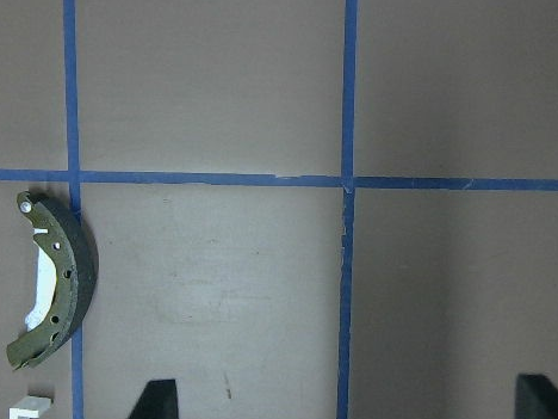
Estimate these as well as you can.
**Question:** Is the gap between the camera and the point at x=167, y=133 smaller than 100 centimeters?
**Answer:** Yes.

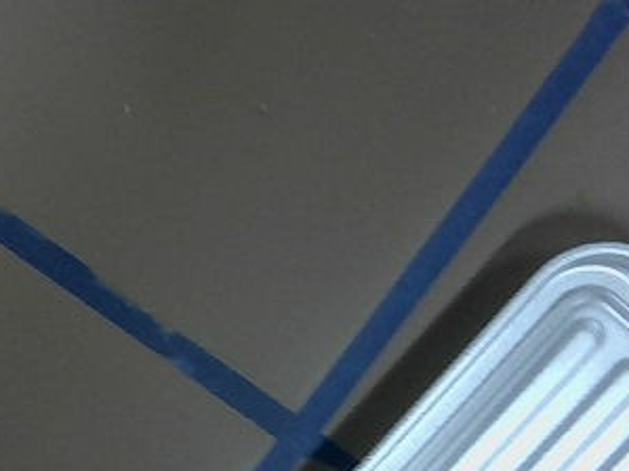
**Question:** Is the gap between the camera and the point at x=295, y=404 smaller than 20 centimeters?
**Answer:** No.

